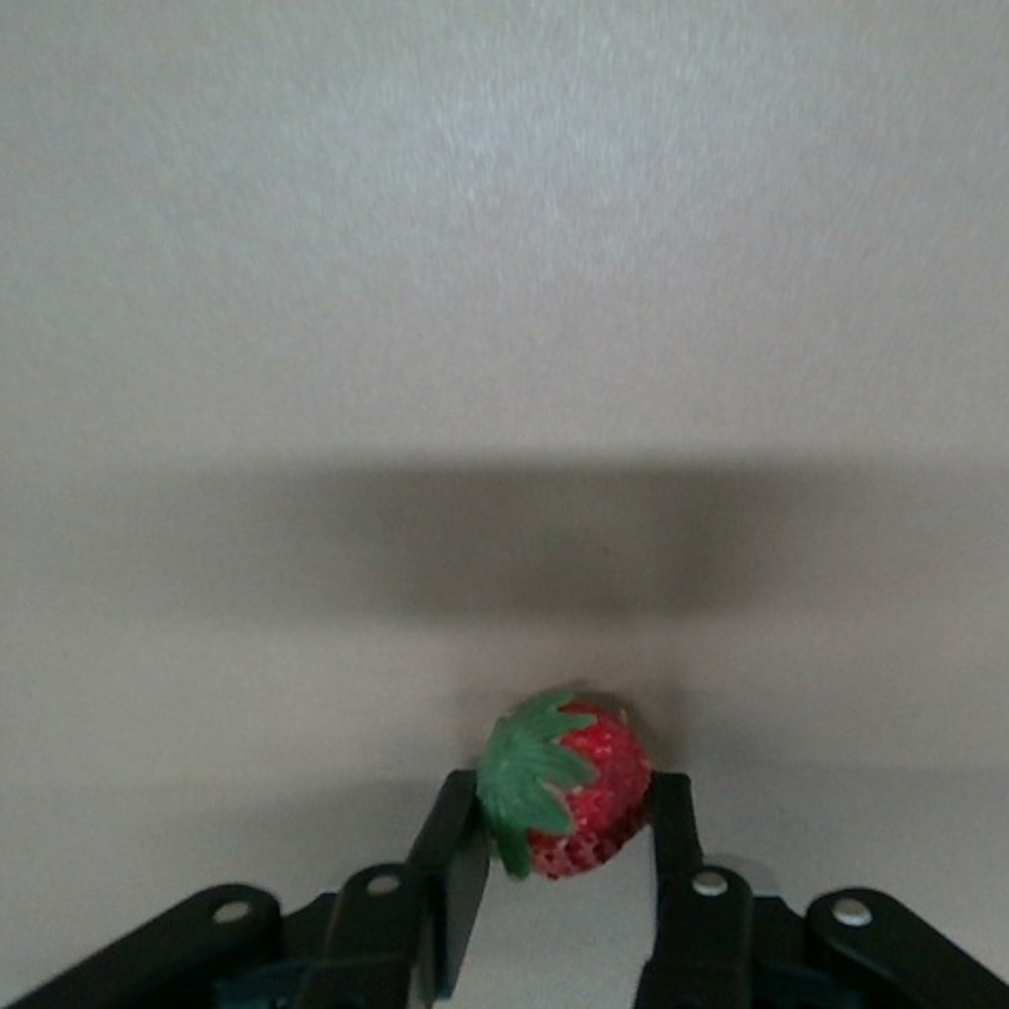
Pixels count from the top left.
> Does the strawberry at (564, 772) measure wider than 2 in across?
no
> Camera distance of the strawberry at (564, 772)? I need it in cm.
14.1 cm
